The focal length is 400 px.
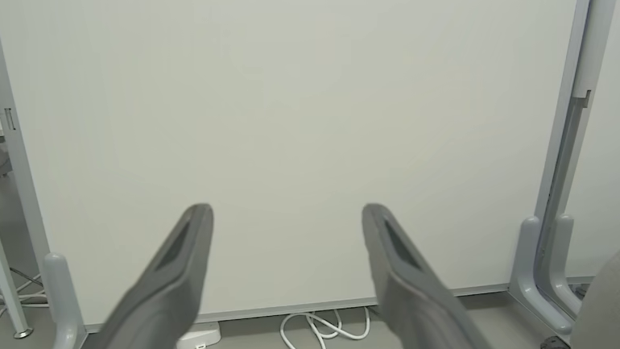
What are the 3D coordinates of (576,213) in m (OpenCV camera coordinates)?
(0.575, 0.086, 0.851)

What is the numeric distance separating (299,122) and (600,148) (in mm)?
621

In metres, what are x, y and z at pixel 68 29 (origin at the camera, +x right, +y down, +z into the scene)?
(-0.370, -0.223, 0.593)

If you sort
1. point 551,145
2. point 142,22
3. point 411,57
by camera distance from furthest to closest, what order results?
point 551,145 → point 411,57 → point 142,22

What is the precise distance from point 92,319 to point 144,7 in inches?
23.43

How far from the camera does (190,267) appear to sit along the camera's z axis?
0.082 m

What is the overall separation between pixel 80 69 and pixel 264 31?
29.8 cm

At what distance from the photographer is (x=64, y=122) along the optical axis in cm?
63.5

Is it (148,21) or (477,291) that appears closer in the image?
(148,21)

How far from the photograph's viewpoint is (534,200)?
823 mm

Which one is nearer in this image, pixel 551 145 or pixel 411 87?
pixel 411 87

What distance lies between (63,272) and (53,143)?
0.815 ft

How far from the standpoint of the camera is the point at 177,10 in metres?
0.609

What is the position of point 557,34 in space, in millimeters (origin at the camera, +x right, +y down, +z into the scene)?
(444, -251, 714)

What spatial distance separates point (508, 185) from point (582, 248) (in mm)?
272

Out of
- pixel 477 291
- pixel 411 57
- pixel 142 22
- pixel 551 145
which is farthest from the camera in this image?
pixel 477 291

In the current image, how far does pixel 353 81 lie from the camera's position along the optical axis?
2.252ft

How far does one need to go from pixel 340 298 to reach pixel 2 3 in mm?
784

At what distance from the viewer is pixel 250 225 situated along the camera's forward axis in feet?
2.441

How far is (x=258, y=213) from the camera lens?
2.424 ft

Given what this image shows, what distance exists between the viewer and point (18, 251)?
4.132 feet

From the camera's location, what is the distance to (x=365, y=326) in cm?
86.2

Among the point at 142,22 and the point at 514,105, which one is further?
the point at 514,105
